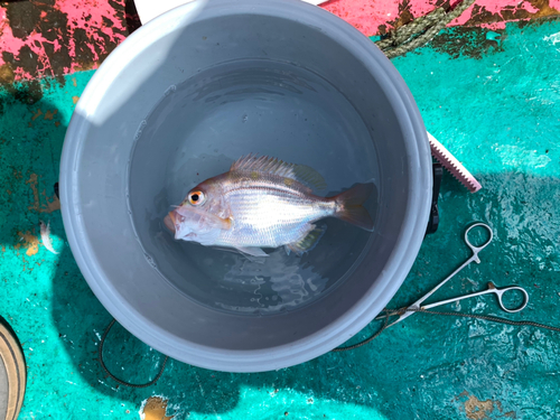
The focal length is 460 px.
Query: How much jaw opening does the metal forceps require? A rough figure will do.
Result: 8cm
Query: What is the distance between the camera and the metal forceps? A rough figure will do.
Result: 40cm
